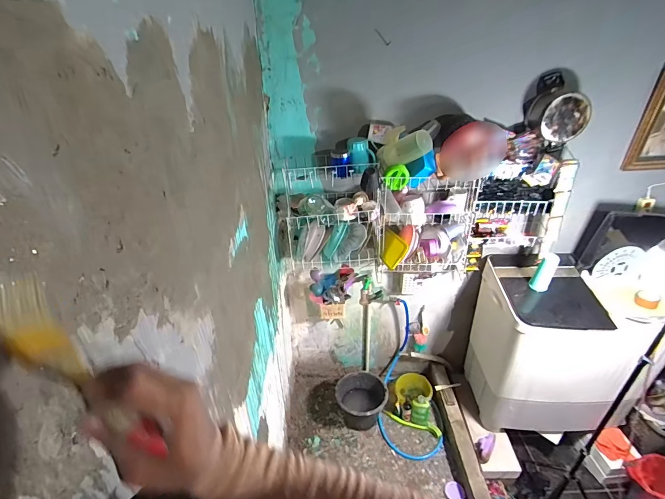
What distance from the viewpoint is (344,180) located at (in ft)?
4.931

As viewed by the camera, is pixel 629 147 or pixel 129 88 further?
pixel 629 147

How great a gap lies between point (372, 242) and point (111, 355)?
1.371 meters

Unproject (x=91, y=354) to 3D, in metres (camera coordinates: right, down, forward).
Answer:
(-0.261, 0.113, 0.387)

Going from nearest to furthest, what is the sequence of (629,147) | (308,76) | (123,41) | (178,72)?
(123,41)
(178,72)
(308,76)
(629,147)

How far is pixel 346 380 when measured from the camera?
2229 millimetres

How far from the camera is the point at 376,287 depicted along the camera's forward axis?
1990mm

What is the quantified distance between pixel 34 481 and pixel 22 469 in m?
0.020

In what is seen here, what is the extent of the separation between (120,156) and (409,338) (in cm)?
207.1

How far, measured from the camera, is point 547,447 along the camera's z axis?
6.538 feet

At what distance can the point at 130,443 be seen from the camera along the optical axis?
10.62 inches

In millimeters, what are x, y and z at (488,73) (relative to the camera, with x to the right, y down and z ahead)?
(648, -731, 1485)

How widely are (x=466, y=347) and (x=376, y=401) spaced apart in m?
0.646

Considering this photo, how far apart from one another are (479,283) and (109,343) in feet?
5.957

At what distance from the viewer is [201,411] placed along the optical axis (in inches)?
12.10

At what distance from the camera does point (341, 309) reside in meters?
2.027

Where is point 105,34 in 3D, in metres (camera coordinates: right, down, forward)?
(-0.265, -0.251, 0.417)

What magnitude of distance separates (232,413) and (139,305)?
0.534m

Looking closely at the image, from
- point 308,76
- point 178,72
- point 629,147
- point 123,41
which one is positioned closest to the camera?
point 123,41

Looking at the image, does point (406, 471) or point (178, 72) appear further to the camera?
point (406, 471)

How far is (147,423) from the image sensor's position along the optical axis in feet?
0.897

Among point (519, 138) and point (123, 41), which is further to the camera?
point (519, 138)

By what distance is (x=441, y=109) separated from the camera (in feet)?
4.862
